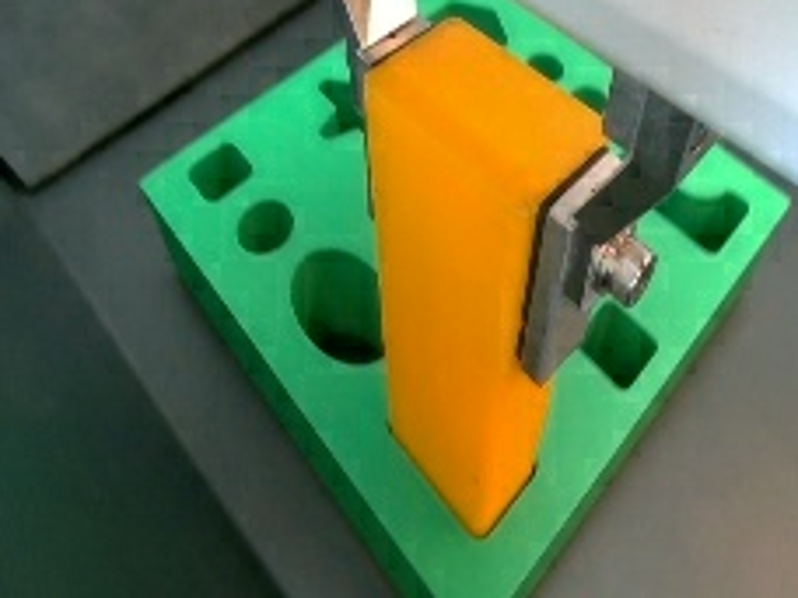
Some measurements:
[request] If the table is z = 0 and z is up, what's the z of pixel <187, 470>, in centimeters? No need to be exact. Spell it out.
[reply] zero centimetres
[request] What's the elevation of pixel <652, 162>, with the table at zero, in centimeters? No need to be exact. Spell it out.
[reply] seventeen centimetres
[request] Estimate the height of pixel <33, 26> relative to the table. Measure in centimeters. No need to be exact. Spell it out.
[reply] five centimetres
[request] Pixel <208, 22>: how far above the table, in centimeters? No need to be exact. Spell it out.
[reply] two centimetres
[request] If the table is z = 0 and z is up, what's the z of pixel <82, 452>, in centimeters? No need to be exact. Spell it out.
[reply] zero centimetres
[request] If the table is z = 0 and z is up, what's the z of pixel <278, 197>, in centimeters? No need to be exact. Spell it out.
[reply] five centimetres
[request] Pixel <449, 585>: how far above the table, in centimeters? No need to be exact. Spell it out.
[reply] five centimetres
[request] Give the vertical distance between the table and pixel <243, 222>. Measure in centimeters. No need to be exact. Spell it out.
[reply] five centimetres
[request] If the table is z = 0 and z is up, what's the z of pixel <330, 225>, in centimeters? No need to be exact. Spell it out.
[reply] five centimetres
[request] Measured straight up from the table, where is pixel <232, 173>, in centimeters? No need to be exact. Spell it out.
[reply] three centimetres
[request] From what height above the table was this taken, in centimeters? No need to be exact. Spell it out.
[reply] twenty-four centimetres
